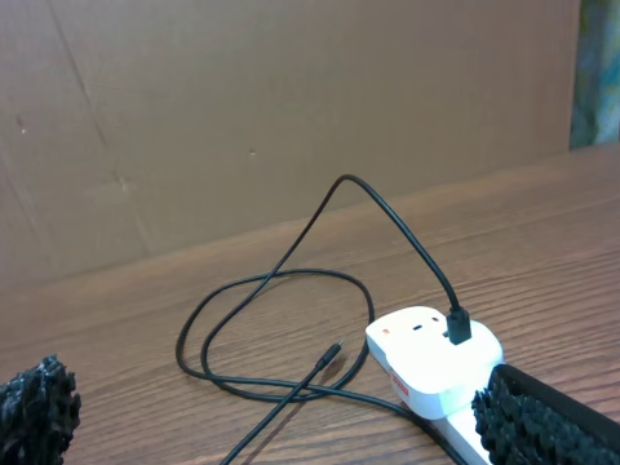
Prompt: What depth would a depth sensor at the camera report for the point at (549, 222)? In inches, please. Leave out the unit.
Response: 19.3

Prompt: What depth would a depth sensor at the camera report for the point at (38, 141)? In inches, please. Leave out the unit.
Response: 21.6

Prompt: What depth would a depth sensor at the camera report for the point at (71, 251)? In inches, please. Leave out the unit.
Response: 24.1

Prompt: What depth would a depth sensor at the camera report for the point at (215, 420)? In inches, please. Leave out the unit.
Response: 12.8

